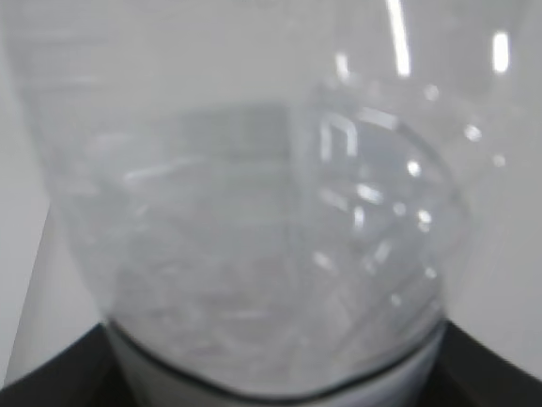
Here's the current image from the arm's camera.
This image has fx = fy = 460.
**what is distance of the spot at pixel <101, 339> to the camera
Answer in cm. Tell me briefly.**
Looks like 8.6 centimetres.

**Please tell me the depth of the spot at pixel <38, 180> as seen from the camera. Answer in cm. Tell me briefly.**
48.1 centimetres or so.

**need distance the spot at pixel <101, 339> to the spot at pixel <38, 180>
Answer in cm. Tell me briefly.**
45.0 centimetres

**Depth estimate for the spot at pixel <88, 336>, please. Answer in cm. Tell me briefly.**
About 8.7 centimetres from the camera.

**Would you say the spot at pixel <97, 90> sits under 80 centimetres away from the camera?**
Yes

**What's the distance from my viewpoint to the spot at pixel <486, 383>? Answer in cm. Tell me briefly.**
That's 7.2 centimetres.

**I want to know how far the spot at pixel <22, 383> is from the camera. Answer in cm. Tell me briefly.**
That's 7.3 centimetres.

